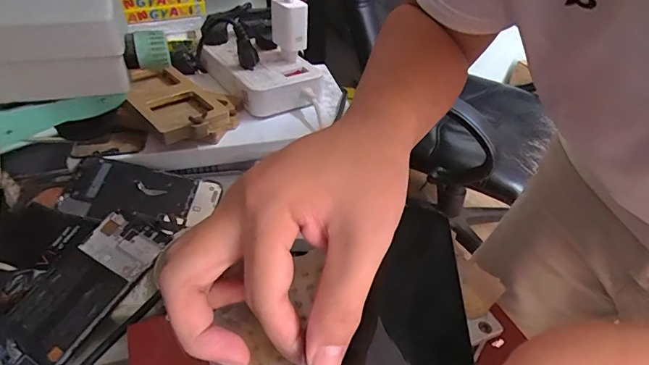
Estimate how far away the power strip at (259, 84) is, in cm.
55.8
